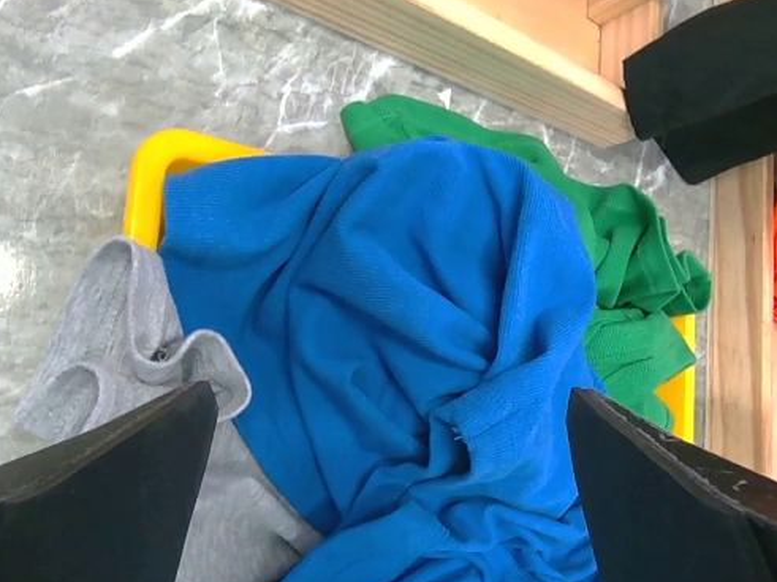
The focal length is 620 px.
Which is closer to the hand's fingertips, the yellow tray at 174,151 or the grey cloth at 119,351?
The grey cloth.

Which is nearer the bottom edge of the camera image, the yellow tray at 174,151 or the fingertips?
The fingertips.

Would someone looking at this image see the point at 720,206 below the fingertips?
No.

